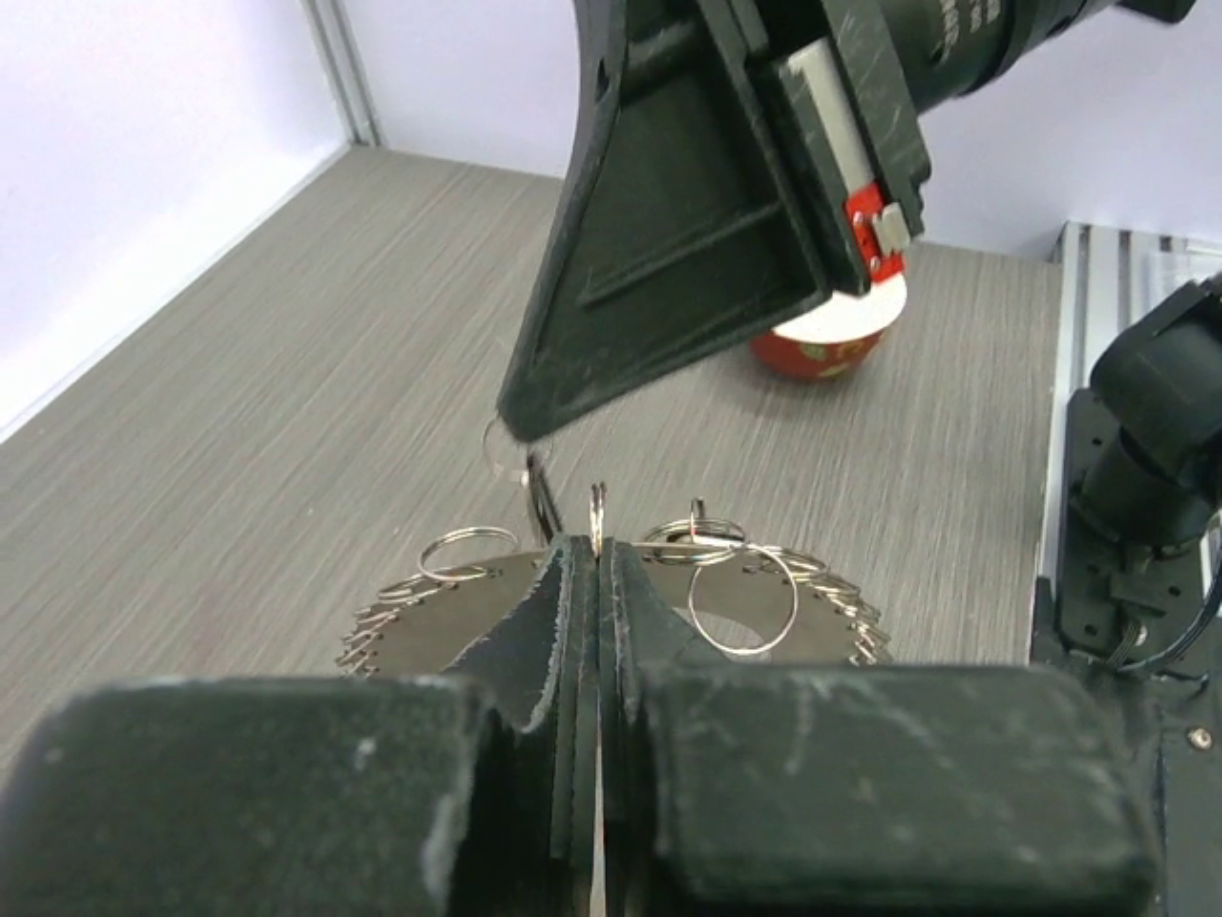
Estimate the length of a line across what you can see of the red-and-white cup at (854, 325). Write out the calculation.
True span ≈ 9.6 cm
Opposite edges: (777, 369), (906, 297)
Span in the image = sqrt((906 - 777)^2 + (369 - 297)^2) = 148 px
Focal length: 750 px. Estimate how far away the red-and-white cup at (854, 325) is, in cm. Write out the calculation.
Depth = focal length * true span / span in the image = 750 * 9.6 / 148 = 48.6 cm
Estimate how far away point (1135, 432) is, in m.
0.36
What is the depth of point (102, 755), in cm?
3.2
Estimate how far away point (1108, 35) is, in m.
0.52
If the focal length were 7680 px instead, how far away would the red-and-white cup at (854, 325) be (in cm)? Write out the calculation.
Depth = focal length * true span / span in the image = 7680 * 9.6 / 148 = 498.2 cm
